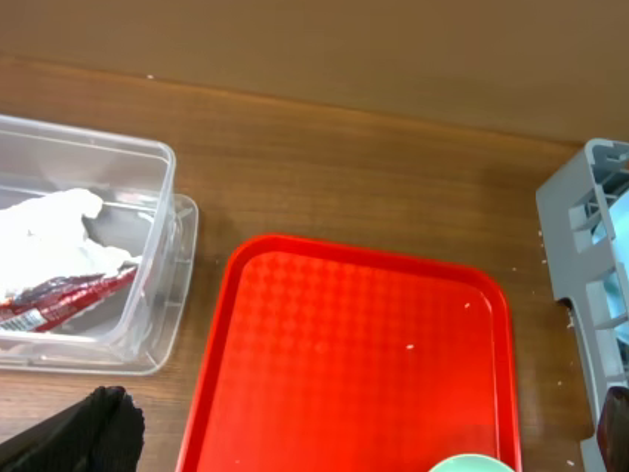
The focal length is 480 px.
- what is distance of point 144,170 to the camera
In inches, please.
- About 18.5 in
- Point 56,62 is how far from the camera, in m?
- About 0.613 m
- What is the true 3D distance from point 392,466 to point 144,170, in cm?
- About 35.5 cm
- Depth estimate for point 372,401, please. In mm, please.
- About 447 mm
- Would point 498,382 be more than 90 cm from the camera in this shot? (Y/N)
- N
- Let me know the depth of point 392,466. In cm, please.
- About 42.1 cm
